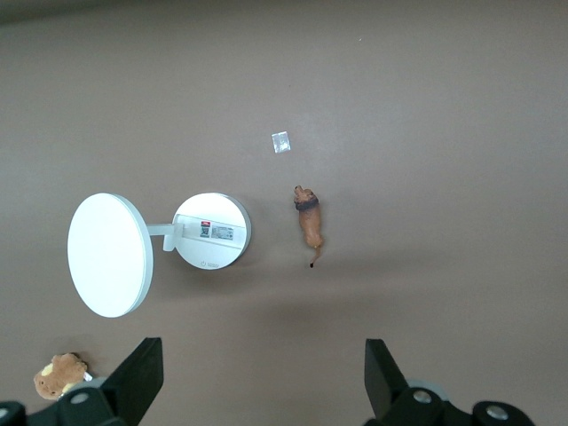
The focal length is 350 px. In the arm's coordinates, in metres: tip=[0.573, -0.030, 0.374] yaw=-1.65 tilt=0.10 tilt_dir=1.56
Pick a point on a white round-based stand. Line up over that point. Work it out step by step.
White round-based stand: pixel (109, 244)
Where the gripper would land: (302, 236)
Error right in the picture ≈ -0.169 m
Error up in the picture ≈ 0.026 m (measured parallel to the ground, though from here the point appears below the landing spot)
Picture right, in the arm's axes = (cos(yaw), sin(yaw)) = (cos(-1.65), sin(-1.65)) = (-0.079, -0.997)
Picture up, in the arm's axes = (-sin(yaw), cos(yaw)) = (0.997, -0.079)
Move = error right · picture right + error up · picture up = -0.169 · (-0.079, -0.997) + 0.026 · (0.997, -0.079) = (0.039, 0.166) m
Goal = tip + move = (0.573, -0.030) + (0.039, 0.166) = (0.612, 0.136) m
Distance to move = √(0.039² + 0.166²) = 0.171 m
Already lined up (within 0.02 m)? 0.171 ≥ 0.02, so no
